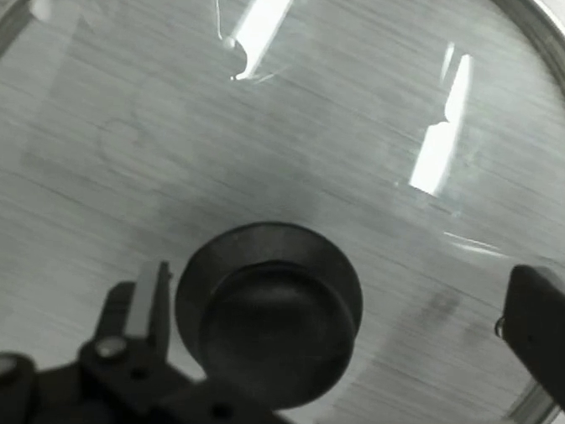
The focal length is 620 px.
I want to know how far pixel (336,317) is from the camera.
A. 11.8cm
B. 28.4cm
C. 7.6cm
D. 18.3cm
D
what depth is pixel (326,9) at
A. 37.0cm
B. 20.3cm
B
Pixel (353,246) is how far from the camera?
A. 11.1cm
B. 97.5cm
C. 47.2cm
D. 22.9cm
D
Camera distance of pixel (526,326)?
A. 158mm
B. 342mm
A
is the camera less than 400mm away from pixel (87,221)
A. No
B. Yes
B
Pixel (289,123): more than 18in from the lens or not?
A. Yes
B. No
B
